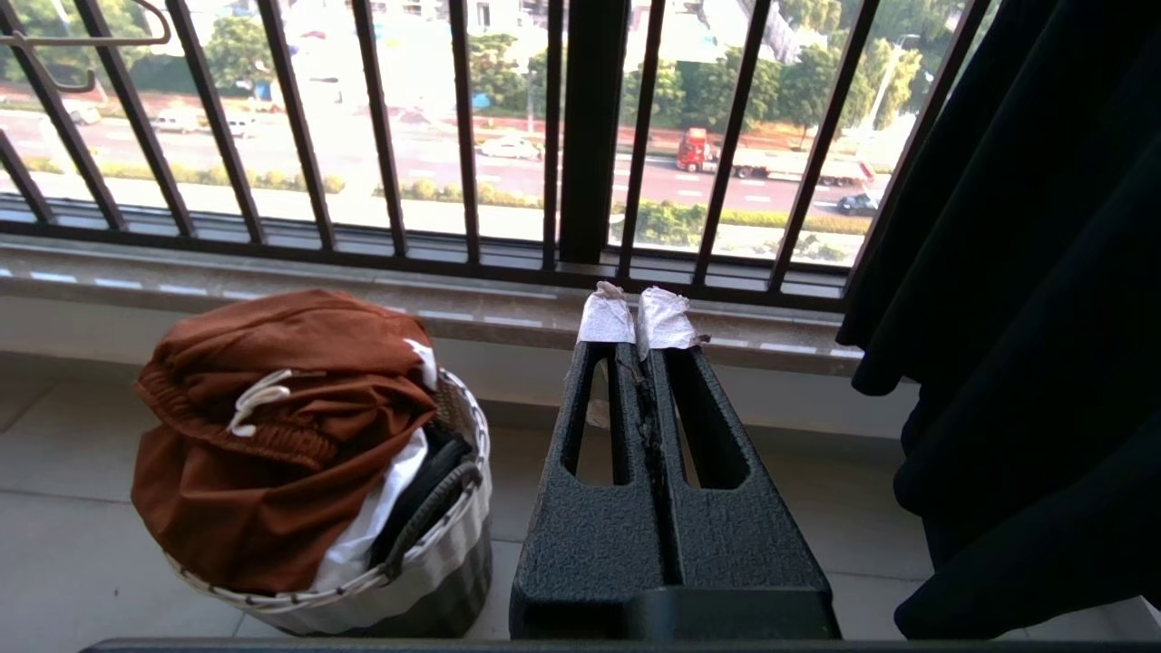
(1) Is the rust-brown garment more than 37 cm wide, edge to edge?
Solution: Nope
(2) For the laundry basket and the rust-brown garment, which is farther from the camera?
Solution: In this photo, of the laundry basket and the rust-brown garment, the more distant one is the laundry basket.
